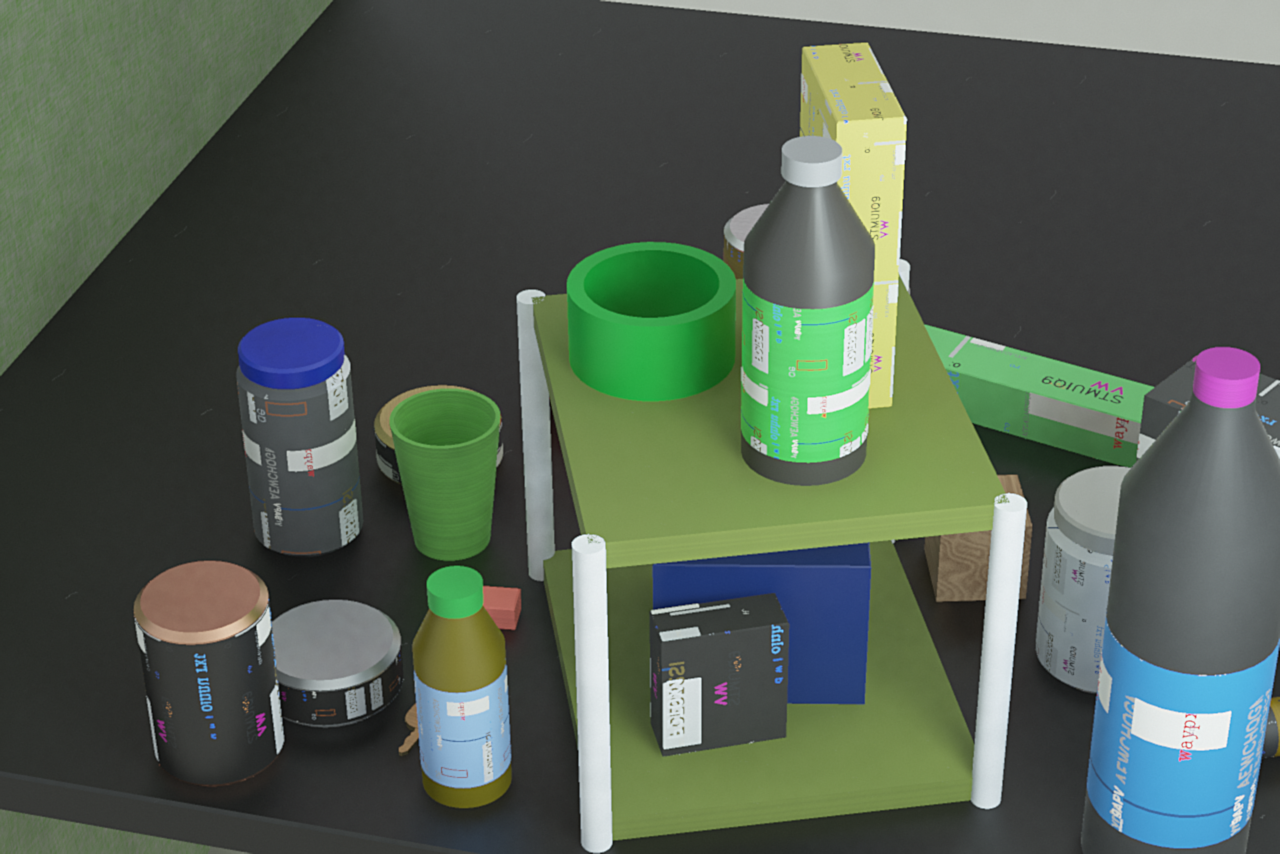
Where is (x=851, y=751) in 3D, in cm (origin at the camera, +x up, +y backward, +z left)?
(-18.3, -142.9, -11.9)

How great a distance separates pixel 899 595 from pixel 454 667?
0.32 metres

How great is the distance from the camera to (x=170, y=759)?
1428mm

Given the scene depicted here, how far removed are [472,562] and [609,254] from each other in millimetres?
271

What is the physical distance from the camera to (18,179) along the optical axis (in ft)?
5.89

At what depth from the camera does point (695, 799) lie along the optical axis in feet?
4.58

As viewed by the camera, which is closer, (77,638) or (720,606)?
(720,606)

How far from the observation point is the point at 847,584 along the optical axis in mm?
1416

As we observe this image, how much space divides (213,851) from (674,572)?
1049 millimetres

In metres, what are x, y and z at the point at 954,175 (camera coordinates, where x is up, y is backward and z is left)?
(0.204, -2.050, -0.255)

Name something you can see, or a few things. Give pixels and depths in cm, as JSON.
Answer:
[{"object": "jar", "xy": [299, 437], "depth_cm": 156.2}, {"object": "bottle", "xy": [807, 325], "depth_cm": 127.0}]

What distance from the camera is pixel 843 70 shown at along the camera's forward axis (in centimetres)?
133.8

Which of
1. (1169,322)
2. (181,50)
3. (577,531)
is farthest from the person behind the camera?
(181,50)

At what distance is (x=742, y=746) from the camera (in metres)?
1.43

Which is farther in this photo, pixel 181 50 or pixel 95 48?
pixel 181 50

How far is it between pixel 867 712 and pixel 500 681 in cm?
22.1

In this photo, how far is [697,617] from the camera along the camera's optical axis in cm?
139.9

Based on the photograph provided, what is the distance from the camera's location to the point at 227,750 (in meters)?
1.42
